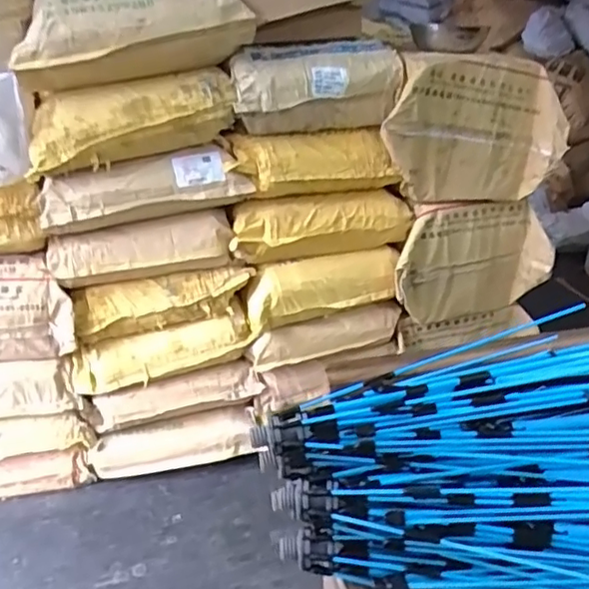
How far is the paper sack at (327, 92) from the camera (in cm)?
131.1
